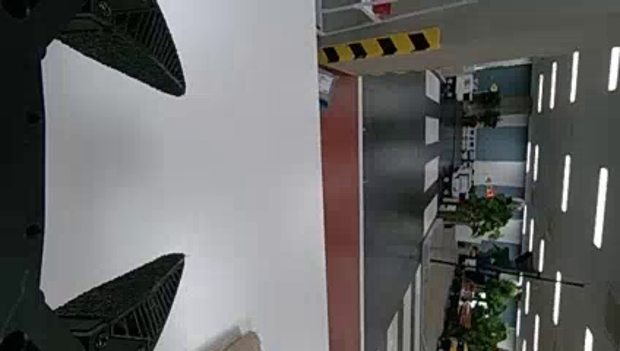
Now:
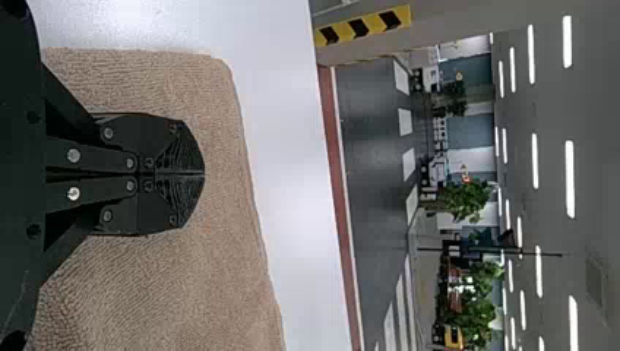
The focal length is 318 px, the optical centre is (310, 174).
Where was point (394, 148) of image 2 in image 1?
[417, 156]
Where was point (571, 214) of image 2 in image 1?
[597, 244]
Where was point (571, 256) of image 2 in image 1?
[592, 287]
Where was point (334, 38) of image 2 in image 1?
[362, 54]
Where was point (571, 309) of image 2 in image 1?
[586, 341]
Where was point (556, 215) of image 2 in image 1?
[582, 243]
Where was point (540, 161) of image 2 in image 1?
[571, 184]
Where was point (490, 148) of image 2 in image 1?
[521, 163]
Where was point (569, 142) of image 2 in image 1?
[604, 169]
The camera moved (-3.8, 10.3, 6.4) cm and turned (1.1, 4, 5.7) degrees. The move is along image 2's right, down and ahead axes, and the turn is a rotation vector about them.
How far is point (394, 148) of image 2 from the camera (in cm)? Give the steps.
In image 1: (417, 156)
Lens distortion: small
Without the rotation = (417, 156) rotated by (-1.1, -4, -5.7) degrees = (391, 153)
Parallax in y = 153 − 148 = 5 px, too small to triangulate
Depth ≈ 557.8 cm
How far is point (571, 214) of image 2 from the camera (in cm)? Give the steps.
In image 1: (597, 244)
Lens distortion: small
Without the rotation = (597, 244) rotated by (-1.1, -4, -5.7) degrees = (565, 220)
Parallax in x = 565 − 571 = -6 px, too small to triangulate
Depth ≈ 512.6 cm
